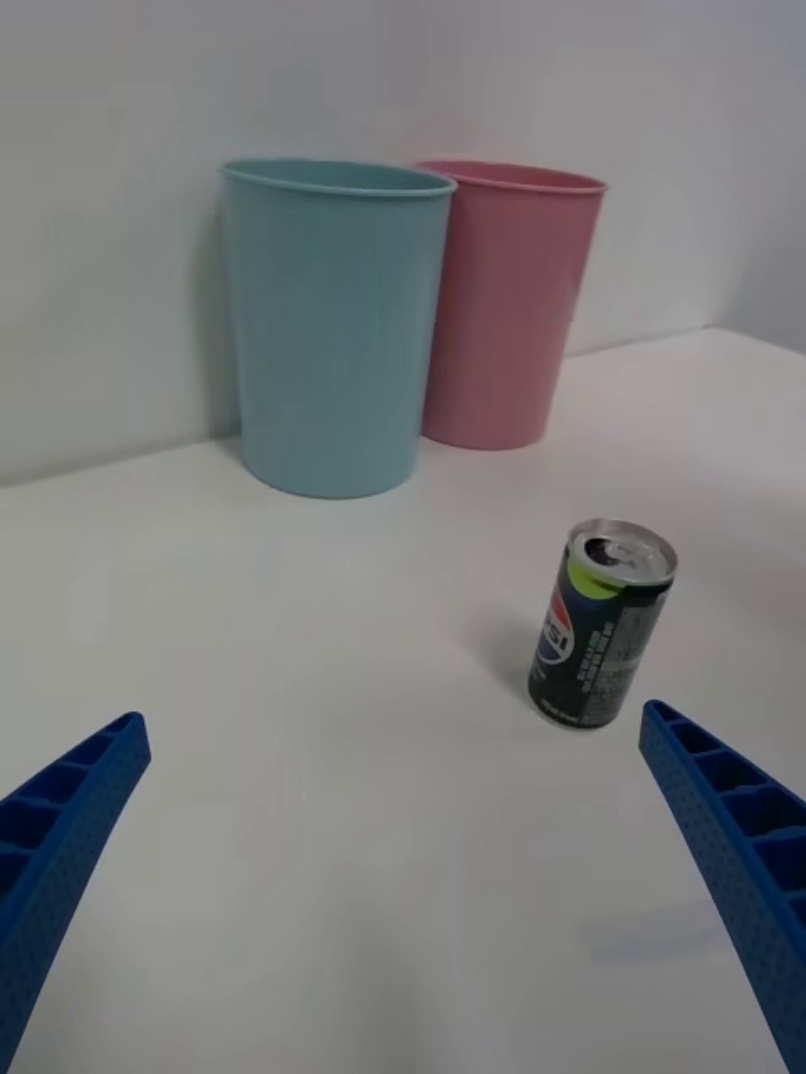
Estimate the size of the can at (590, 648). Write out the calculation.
Actual size: about 10.9 cm
Edge pixels: (566, 722), (632, 524)
Size in the image = sqrt((632 - 566)^2 + (722 - 524)^2) = 209 px
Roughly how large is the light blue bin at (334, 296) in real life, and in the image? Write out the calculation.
Actual size: about 27.2 cm
Edge pixels: (312, 496), (340, 161)
Size in the image = sqrt((340 - 312)^2 + (496 - 161)^2) = 336 px
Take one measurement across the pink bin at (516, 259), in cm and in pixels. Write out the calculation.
Actual size: about 26.6 cm
Edge pixels: (513, 165), (513, 447)
Size in the image = 447 - 165 = 282 px
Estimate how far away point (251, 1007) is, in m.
0.23
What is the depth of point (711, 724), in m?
0.36
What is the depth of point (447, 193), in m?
0.44
